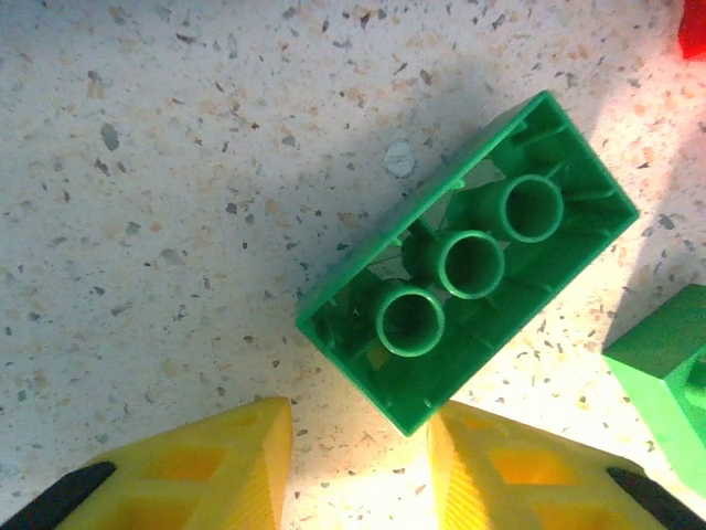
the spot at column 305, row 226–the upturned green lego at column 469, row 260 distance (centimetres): 3.7
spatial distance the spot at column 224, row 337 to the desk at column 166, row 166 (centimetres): 4.0
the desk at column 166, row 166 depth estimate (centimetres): 9.4
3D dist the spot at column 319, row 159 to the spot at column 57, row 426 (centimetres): 8.4
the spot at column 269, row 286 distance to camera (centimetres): 9.9
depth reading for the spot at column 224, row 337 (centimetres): 9.9
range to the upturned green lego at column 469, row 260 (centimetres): 8.6
